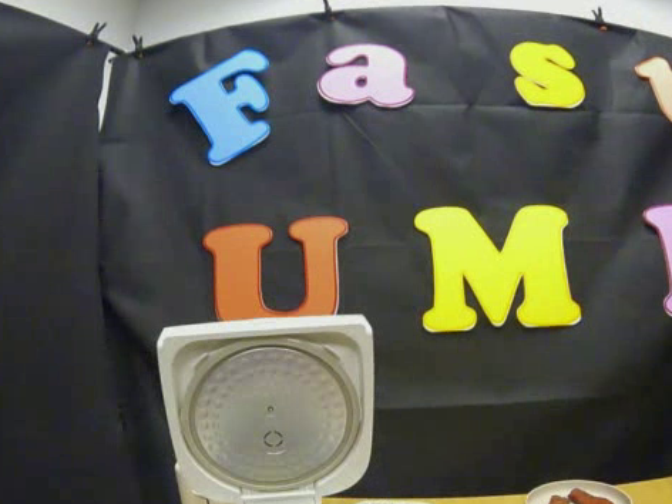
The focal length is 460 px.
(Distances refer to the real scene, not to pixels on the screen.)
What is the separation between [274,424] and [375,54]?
3.287ft

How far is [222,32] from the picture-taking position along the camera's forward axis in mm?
1099

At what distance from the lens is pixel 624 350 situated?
816mm

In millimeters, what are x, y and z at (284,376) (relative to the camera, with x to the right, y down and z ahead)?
(-54, 145, 449)

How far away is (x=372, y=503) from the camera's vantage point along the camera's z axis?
2.270ft

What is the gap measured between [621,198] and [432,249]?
0.48m

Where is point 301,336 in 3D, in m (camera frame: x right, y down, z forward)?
(-0.036, 0.098, 0.455)

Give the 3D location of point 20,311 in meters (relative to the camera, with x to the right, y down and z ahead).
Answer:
(-0.631, 0.094, 0.747)

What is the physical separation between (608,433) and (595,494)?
0.21m

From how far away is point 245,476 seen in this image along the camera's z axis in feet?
1.42

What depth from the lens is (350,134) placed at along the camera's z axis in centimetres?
102.2

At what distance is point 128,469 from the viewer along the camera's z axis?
851 millimetres

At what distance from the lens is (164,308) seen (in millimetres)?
944

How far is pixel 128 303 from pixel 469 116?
91.7cm

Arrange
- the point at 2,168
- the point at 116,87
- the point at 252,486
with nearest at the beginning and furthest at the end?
the point at 252,486 → the point at 2,168 → the point at 116,87

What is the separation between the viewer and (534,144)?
967 mm

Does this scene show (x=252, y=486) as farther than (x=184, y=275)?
No

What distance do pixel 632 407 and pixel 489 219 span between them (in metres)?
0.57

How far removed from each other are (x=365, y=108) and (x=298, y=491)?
916 mm

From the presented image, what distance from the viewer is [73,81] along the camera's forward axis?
0.95 m

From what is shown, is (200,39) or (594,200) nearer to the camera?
(594,200)

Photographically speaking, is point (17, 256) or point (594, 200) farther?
point (594, 200)

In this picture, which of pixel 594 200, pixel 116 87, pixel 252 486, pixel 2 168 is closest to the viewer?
pixel 252 486
